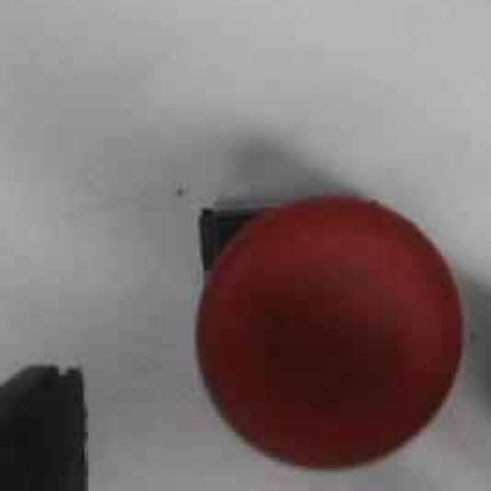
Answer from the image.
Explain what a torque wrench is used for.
A torque wrench is used to tighten bolts or nuts to a specific torque.
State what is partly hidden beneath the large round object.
A black object with a straight-edged corner is partly hidden beneath the round object.
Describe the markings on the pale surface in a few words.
Faint dark specks and scratches
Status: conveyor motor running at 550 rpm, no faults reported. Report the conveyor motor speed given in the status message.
The conveyor motor is running at 550 rpm.
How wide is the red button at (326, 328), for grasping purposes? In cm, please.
~3.8cm
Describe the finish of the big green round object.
The big round object is red, not green, and its finish looks smooth.
